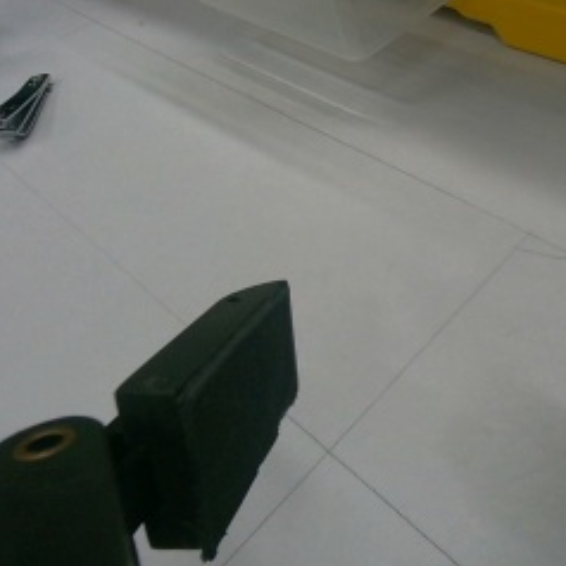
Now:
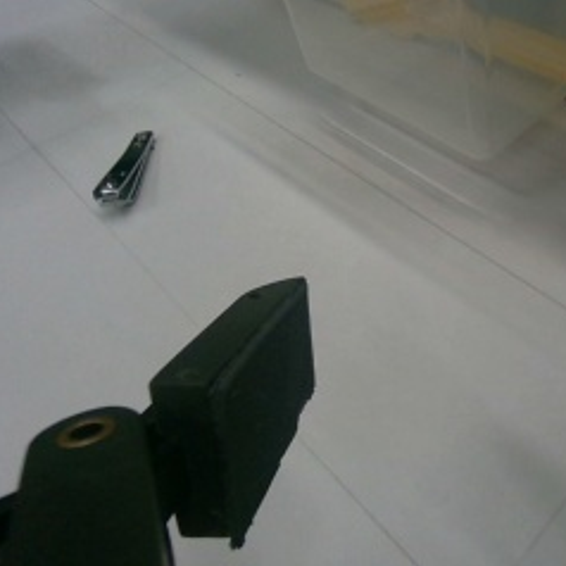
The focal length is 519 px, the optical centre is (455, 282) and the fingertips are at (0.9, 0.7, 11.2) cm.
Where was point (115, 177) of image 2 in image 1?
[3, 110]
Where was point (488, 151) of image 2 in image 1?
[361, 50]
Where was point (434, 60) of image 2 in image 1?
out of view
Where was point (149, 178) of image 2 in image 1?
[44, 115]
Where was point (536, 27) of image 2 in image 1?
out of view
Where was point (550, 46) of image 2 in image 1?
out of view
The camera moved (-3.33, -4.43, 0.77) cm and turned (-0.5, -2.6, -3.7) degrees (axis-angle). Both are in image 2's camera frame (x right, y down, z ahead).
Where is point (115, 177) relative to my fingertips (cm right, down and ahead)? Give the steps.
In image 1: (3, 110)
Lens distortion: small
With the camera's turn undone = (3, 110) rotated by (0.5, 2.6, 3.7) degrees = (53, 84)
Shift in y = 84 − 177 = -93 px
Pixels from centre = 84 − 282 = -198 px
Depth = (focal length × move down − pixels from centre × move ahead) ÷ shift = (519 × (-4.43) − (-198) × 0.77) ÷ (-93) = (-2299.17 − (-152.46)) ÷ (-93) = -2146.71 ÷ (-93) = 23.1 cm
Right of the camera ≈ -15.3 cm
Down from the camera ≈ -4.7 cm
From the fingertips = (right, down, depth) − fingertips = (-15.3, -4.7, 23.1) − (0.9, 0.7, 11.2) = (-16.2, -5.4, 11.9) cm
Between the fingers? no
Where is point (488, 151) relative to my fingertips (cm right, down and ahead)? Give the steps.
In image 1: (361, 50)
Lens distortion: small
With the camera's turn undone = (361, 50) rotated by (0.5, 2.6, 3.7) degrees = (400, 41)
Shift in y = 41 − 151 = -110 px
Pixels from centre = 41 − 282 = -241 px
Depth = (focal length × move down − pixels from centre × move ahead) ÷ shift = (519 × (-4.43) − (-241) × 0.77) ÷ (-110) = (-2299.17 − (-185.57)) ÷ (-110) = -2113.6 ÷ (-110) = 19.2 cm
Right of the camera = (x − centre x) × depth ÷ focal length = (488 − 455) × 19.2 ÷ 519 = 1.2 cm
Down from the camera = (y − centre y) × depth ÷ focal length = (151 − 282) × 19.2 ÷ 519 = -4.8 cm
From the fingertips = (right, down, depth) − fingertips = (1.2, -4.8, 19.2) − (0.9, 0.7, 11.2) = (0.3, -5.5, 8.0) cm
Between the fingers? no
